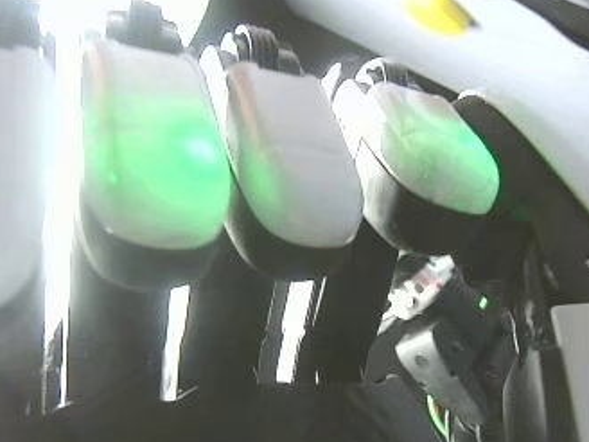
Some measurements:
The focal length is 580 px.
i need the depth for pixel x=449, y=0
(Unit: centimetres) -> Around 52.6 centimetres
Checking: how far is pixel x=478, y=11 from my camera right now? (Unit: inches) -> Around 20.3 inches
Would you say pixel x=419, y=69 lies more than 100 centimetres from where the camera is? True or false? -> False
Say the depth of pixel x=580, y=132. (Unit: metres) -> Around 0.630 metres
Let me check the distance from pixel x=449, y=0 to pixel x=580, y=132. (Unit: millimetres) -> Around 225 millimetres
